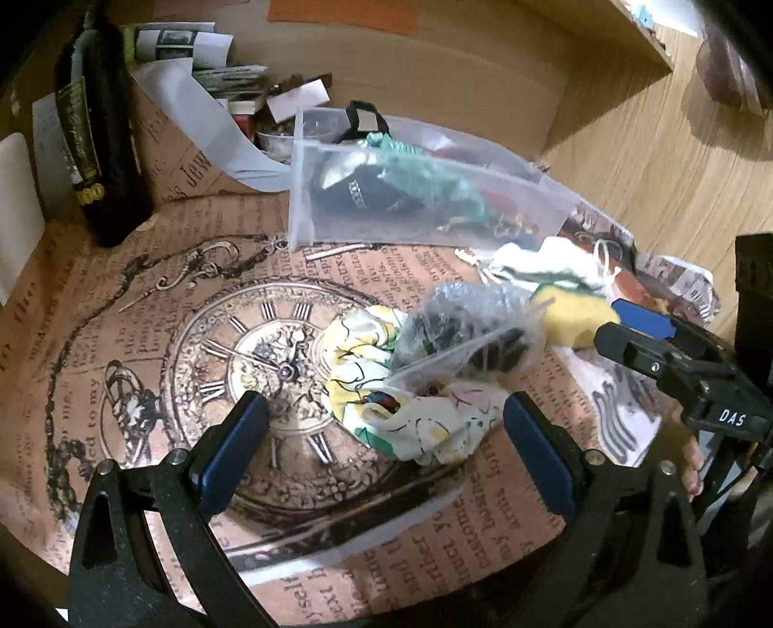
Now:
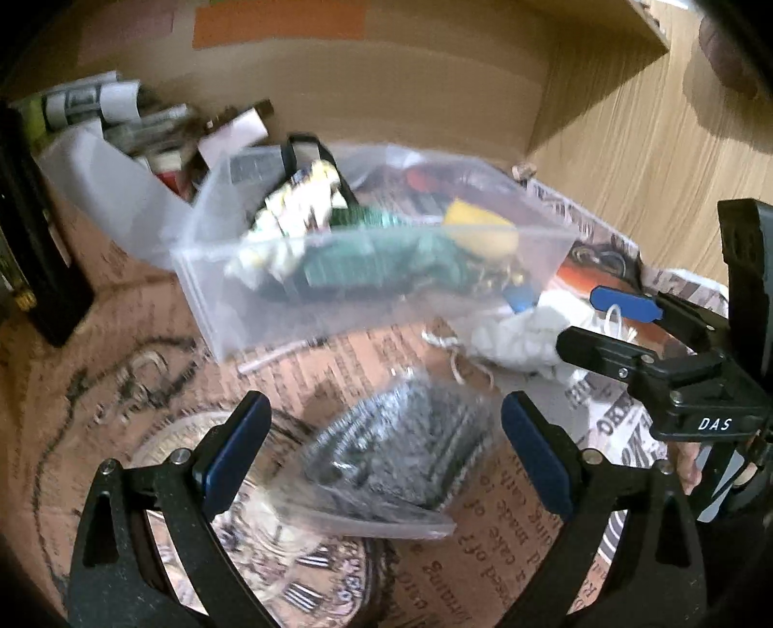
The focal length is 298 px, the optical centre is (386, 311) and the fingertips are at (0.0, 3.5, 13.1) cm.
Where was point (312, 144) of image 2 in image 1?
[371, 112]
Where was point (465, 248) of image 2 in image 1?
[490, 197]
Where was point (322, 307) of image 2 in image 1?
[378, 224]
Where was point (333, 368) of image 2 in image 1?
[385, 264]
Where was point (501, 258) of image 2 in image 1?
[516, 212]
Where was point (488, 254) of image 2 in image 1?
[507, 204]
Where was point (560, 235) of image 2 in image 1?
[559, 197]
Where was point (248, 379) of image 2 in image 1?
[314, 264]
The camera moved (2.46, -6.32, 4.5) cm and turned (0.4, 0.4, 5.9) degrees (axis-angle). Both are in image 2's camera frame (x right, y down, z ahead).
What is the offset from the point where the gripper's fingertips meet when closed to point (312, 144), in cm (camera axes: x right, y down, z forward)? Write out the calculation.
Match in image 1: (371, 112)
Lens distortion: too large to triangulate
Estimated depth ≈ 21.4 cm
Right of the camera ≈ -6.2 cm
Down from the camera ≈ -13.9 cm
Offset = (right, down, depth) - fingertips = (-6.2, -13.9, 21.4) - (0.0, 3.5, 13.1) = (-6.2, -17.4, 8.3) cm
Between the fingers? no
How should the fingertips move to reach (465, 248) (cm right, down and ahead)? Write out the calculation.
Match in image 1: (490, 197)
Lens distortion: too large to triangulate
Estimated depth ≈ 15.6 cm
Right of the camera ≈ 4.3 cm
Down from the camera ≈ -3.5 cm
Offset = (right, down, depth) - fingertips = (4.3, -3.5, 15.6) - (0.0, 3.5, 13.1) = (4.3, -7.0, 2.5) cm
Between the fingers? no
